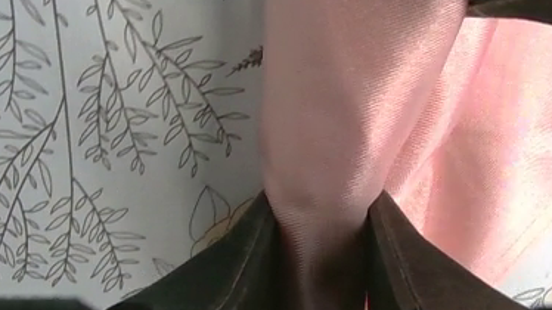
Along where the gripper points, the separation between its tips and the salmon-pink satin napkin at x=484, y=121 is 0.7 in.
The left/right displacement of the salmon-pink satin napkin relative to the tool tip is 1.7 in to the right.
